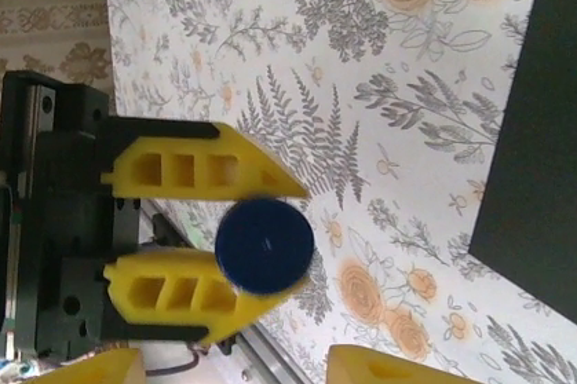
- The dark blue cap — how wide is it in reality?
Options: 0.1 inches | 0.2 inches | 0.4 inches | 1.0 inches
- 1.0 inches
- Depth reading at the dark blue cap?
Options: 9.5 inches | 1.6 inches | 5.2 inches | 2.9 inches
- 5.2 inches
